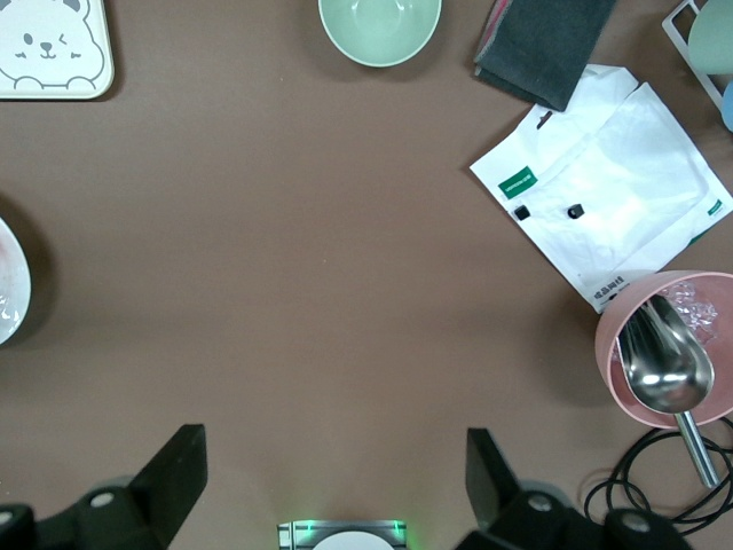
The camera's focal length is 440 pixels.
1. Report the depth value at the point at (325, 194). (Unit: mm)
530 millimeters
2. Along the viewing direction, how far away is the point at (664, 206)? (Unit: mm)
540 millimeters
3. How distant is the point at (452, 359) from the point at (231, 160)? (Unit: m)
0.377 meters
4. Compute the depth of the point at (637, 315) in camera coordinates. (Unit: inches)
21.2 inches
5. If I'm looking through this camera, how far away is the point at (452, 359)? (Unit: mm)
598 millimeters
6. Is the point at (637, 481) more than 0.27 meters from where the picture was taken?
yes
